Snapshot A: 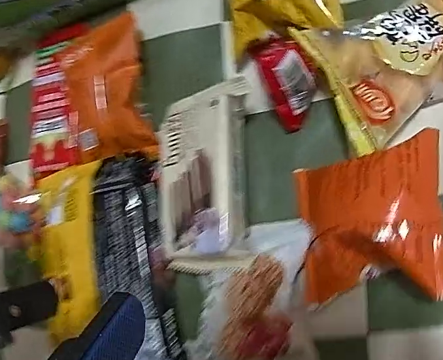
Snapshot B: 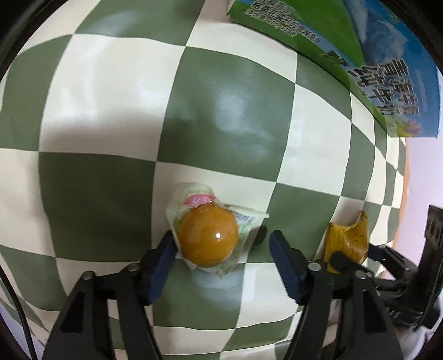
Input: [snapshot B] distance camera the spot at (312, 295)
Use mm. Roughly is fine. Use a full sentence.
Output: The spot at (312, 295) lies at roughly 49 mm from the camera.
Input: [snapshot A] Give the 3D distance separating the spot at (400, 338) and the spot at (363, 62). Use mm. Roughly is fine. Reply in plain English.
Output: Straight-line distance, the spot at (400, 338) to the spot at (363, 62): 156 mm.
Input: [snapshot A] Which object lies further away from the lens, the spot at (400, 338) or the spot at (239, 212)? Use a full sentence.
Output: Looking at the spot at (400, 338) and the spot at (239, 212), the one further back is the spot at (239, 212).
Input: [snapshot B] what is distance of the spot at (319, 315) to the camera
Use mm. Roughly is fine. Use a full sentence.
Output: The camera depth at the spot at (319, 315) is 40 mm.
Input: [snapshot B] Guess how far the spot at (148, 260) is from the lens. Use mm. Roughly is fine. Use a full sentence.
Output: From where the picture was taken, the spot at (148, 260) is about 69 mm away.
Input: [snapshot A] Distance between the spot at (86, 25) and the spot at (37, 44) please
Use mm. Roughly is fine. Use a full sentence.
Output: The spot at (86, 25) and the spot at (37, 44) sit about 60 mm from each other.
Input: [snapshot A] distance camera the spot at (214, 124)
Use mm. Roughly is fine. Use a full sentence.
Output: The spot at (214, 124) sits 240 mm from the camera.
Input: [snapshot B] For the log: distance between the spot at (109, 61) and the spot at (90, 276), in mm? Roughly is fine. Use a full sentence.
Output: The estimated distance from the spot at (90, 276) to the spot at (109, 61) is 114 mm.
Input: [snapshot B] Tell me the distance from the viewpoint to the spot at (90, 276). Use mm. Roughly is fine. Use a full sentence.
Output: The camera sees the spot at (90, 276) at a depth of 53 mm.
